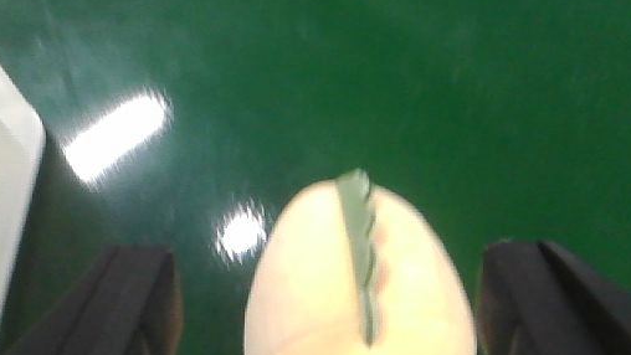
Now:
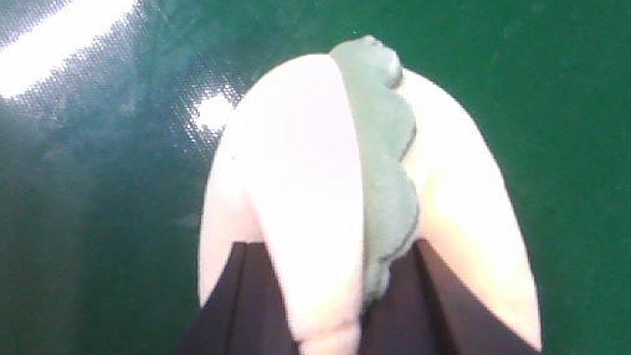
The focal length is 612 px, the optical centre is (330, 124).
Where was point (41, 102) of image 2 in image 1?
[143, 222]
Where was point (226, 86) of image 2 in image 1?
[263, 209]
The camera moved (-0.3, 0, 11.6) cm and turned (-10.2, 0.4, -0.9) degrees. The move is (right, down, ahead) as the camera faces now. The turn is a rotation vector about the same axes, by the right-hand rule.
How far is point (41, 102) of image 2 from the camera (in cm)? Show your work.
In image 1: (143, 222)
Lens distortion: small
Corrected for the turn = (143, 222) rotated by (10.2, -0.4, 0.9) degrees = (140, 109)
Shift in x = 140 − 41 = 99 px
Pixels from centre = 140 − 330 = -190 px
Depth = (focal length × move right − pixels from centre × move ahead) ÷ shift = (612 × (-0.3) − (-190) × 11.6) ÷ 99 = (-183.6 − (-2204)) ÷ 99 = 2020.4 ÷ 99 = 20.4 cm
